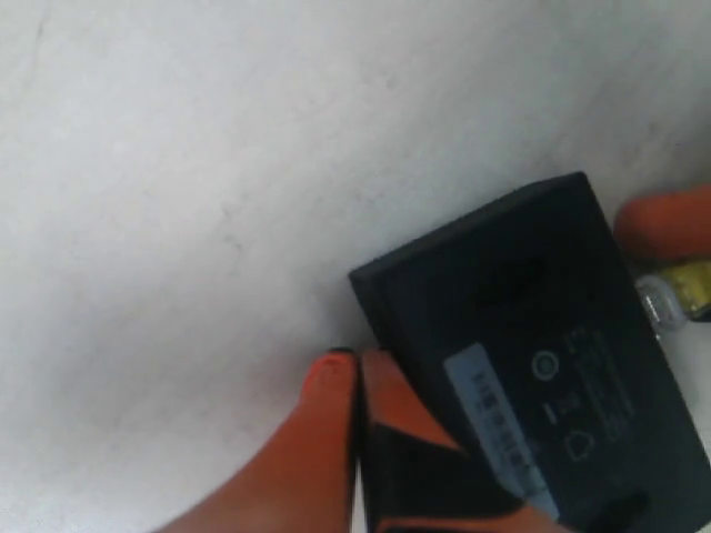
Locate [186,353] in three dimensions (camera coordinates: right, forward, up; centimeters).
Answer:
(-3.8, 12.3, -2.5)

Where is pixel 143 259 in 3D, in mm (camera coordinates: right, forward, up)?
(-47, 122, -4)

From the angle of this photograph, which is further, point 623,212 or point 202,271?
point 623,212

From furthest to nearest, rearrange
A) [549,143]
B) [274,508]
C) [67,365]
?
[549,143]
[67,365]
[274,508]

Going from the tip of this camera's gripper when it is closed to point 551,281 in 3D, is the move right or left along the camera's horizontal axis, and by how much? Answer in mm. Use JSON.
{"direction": "right", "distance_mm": 41}

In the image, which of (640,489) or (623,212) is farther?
(623,212)

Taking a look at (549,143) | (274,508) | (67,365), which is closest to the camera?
(274,508)

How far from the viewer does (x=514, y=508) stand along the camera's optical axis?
6.4 centimetres

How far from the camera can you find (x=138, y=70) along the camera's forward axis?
124mm

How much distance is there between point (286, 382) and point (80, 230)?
0.057 metres

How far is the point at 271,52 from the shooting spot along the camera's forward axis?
13.0 centimetres

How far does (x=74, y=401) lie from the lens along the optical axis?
0.388 feet

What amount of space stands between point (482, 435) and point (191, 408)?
0.064 m

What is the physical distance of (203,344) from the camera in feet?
0.407

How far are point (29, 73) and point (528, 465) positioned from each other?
135mm

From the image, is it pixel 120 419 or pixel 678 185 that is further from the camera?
pixel 678 185

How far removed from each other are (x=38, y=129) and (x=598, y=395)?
0.439ft

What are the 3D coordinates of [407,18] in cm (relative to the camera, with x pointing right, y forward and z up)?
(1.3, 13.8, 5.6)

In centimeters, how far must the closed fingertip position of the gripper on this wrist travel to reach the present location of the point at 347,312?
1.9

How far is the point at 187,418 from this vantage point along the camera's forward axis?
12.3 centimetres

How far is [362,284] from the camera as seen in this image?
0.119 meters

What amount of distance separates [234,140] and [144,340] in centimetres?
4.9

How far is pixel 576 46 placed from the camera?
0.484 feet

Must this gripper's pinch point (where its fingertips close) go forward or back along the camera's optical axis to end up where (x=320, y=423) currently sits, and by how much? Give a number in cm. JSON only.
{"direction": "back", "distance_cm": 3.5}

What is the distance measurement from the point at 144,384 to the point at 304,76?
0.080m

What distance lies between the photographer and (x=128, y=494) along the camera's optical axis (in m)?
0.120

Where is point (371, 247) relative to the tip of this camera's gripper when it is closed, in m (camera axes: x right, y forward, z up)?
(0.002, 0.014, 0.031)
